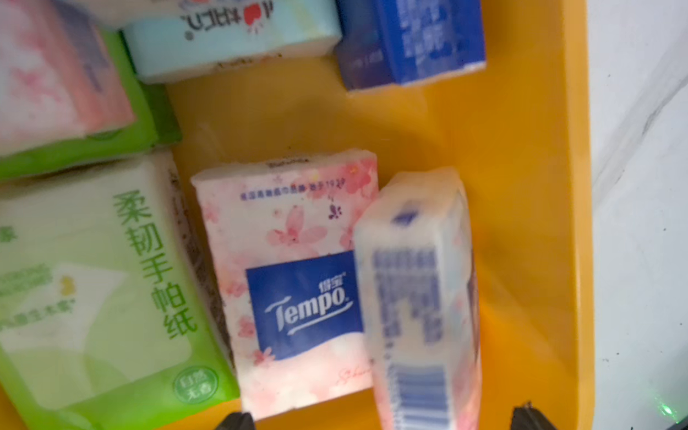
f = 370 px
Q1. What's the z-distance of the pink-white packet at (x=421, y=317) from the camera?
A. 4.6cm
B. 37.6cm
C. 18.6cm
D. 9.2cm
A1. D.

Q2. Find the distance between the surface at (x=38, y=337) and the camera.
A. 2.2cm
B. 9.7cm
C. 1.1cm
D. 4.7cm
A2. B.

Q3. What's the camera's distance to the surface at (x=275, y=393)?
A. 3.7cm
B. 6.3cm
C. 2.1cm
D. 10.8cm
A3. D.

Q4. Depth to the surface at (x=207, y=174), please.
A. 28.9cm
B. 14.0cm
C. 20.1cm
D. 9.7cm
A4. D.

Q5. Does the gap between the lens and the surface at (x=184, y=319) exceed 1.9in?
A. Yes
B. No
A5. A.

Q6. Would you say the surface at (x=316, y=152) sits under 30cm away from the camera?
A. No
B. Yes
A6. B.

